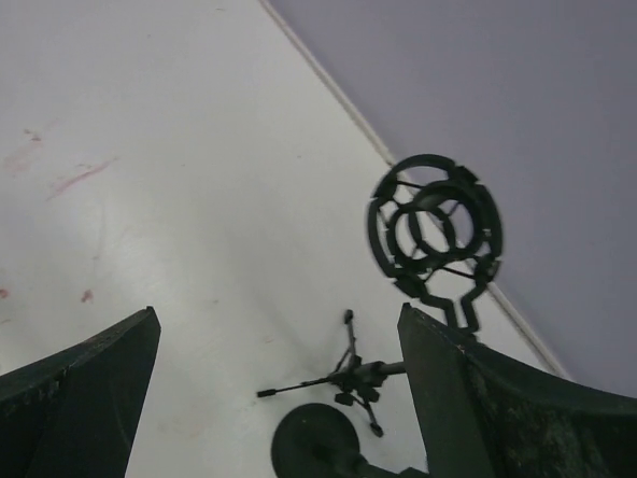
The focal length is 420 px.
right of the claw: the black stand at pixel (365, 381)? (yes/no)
Yes.
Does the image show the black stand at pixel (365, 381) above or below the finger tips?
Below.
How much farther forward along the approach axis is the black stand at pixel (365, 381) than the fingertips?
Approximately 8.8 cm.
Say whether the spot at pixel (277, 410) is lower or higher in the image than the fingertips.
Lower.
